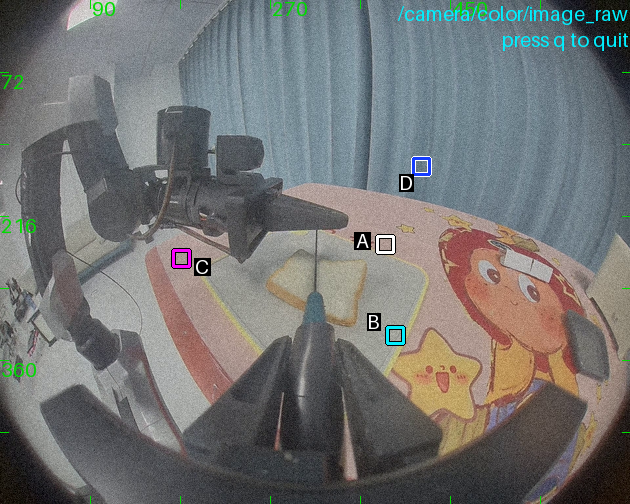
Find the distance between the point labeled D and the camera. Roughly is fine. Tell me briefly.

Estimated at 77 cm.

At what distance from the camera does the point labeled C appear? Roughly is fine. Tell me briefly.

About 25 cm from the camera.

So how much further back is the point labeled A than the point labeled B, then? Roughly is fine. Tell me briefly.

The point labeled A sits 13 cm further back.

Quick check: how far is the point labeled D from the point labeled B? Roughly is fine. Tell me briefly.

They're about 97 cm apart.

